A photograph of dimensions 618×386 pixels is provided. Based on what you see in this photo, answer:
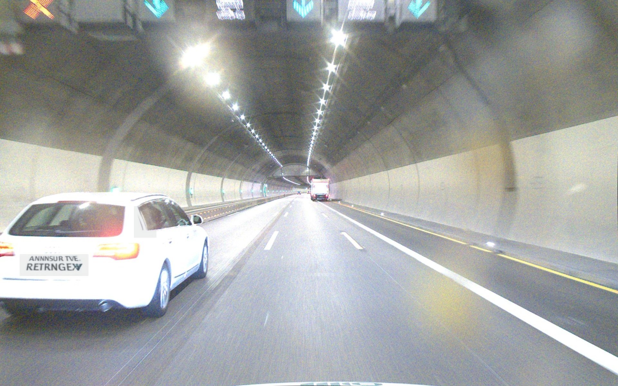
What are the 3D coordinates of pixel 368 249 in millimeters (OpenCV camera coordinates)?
(1490, 1561, 14215)

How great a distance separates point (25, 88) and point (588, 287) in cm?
1656

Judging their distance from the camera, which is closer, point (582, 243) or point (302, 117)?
point (582, 243)

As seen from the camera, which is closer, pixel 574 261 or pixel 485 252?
pixel 574 261

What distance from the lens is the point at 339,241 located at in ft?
53.9

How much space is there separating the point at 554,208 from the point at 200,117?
2700 cm

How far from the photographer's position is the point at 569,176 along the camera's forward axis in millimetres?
13336

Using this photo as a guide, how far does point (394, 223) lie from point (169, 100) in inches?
536

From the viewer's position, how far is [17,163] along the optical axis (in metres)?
18.2

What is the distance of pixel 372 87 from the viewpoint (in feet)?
87.2

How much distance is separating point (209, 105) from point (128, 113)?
9.51m

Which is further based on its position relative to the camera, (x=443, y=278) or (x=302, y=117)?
(x=302, y=117)

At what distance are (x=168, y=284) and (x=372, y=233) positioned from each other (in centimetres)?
1407

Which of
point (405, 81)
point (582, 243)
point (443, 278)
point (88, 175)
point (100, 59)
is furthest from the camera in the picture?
point (88, 175)

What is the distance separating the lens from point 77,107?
20568 mm

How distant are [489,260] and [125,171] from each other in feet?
74.5

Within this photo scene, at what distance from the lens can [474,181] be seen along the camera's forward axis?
2061 centimetres

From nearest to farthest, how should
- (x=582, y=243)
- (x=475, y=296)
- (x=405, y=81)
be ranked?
(x=475, y=296) < (x=582, y=243) < (x=405, y=81)

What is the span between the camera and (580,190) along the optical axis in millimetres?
12850

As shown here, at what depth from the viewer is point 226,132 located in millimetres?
47101

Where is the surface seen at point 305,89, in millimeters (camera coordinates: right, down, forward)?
(-582, -6339, 34483)

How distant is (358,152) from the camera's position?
48.9 metres

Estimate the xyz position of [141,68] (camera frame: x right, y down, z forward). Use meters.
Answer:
(-7.38, -4.94, 22.16)
